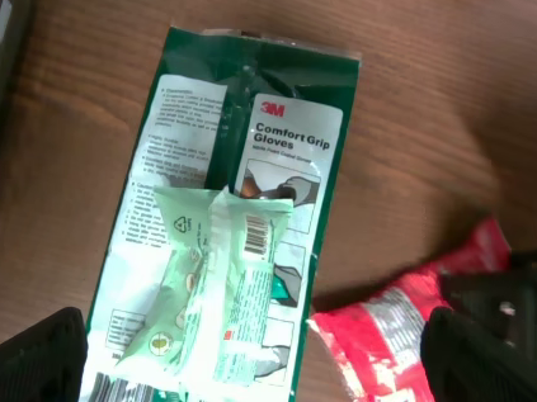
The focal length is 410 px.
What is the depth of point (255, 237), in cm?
23.7
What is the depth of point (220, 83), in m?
0.280
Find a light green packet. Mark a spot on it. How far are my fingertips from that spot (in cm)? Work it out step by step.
Where the fingertips would meet: at (246, 330), depth ~ 9.5 cm
Light green packet: at (189, 355), depth ~ 21.6 cm
Forward = object depth - fingertip depth = 21.6 - 9.5 = 12.1 cm
Right of the fingertips ~ -3.1 cm
Down from the fingertips ~ 5.6 cm
Distance = sqrt(forward**2 + right**2 + down**2) = sqrt(12.1**2 + (-3.1)**2 + 5.6**2) = 13.7 cm
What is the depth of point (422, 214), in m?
0.303
